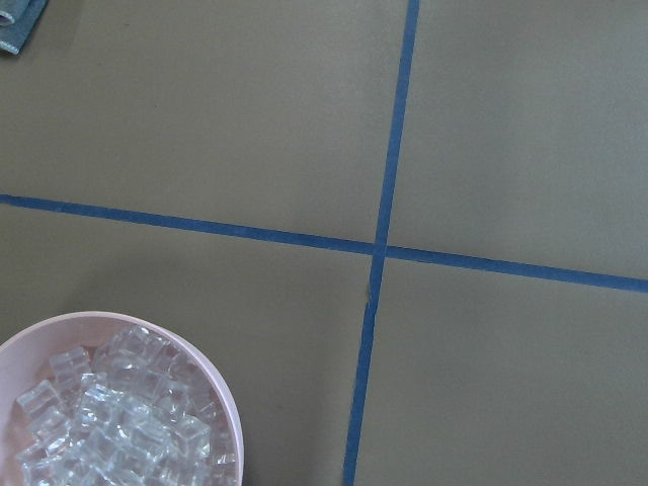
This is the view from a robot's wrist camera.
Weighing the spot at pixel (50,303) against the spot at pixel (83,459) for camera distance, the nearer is the spot at pixel (83,459).
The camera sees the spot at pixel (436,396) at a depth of 38 cm.
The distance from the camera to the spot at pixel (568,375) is 37 cm.
